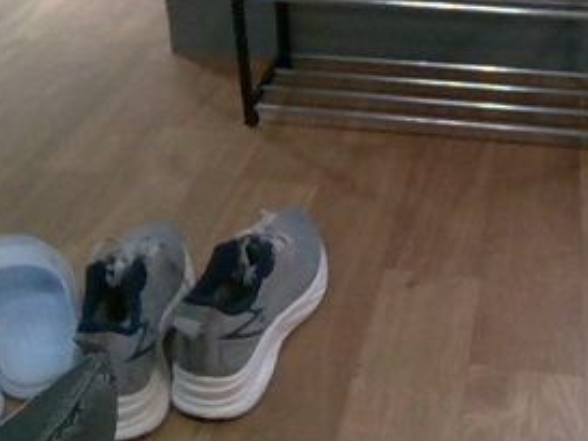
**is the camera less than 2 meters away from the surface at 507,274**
yes

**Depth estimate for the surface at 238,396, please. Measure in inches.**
I'd estimate 30.6 inches.

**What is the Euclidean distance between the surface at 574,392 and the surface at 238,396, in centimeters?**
About 30.7 centimeters.

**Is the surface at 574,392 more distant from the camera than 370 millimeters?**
yes

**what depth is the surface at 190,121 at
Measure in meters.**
The camera is 1.263 meters from the surface at 190,121.

